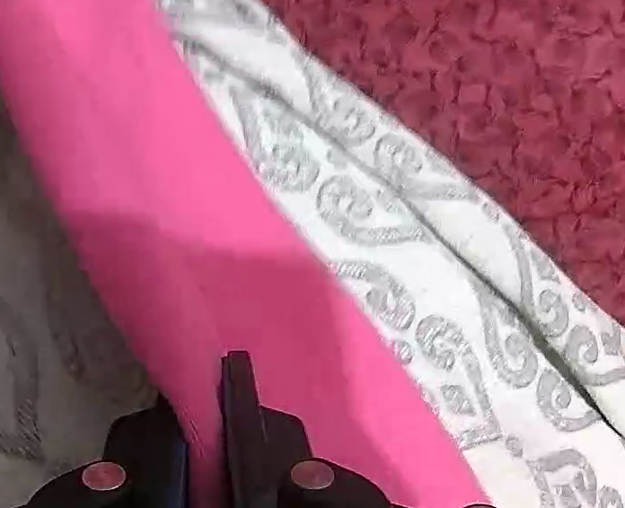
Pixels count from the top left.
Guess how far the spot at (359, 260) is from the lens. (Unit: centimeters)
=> 22.2 cm
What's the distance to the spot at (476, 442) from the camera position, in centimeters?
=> 20.3 cm
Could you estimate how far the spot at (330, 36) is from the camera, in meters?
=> 0.281 m
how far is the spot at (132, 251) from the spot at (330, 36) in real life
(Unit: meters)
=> 0.212 m
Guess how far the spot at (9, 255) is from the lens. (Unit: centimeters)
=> 14.5 cm
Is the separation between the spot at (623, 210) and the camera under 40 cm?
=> yes
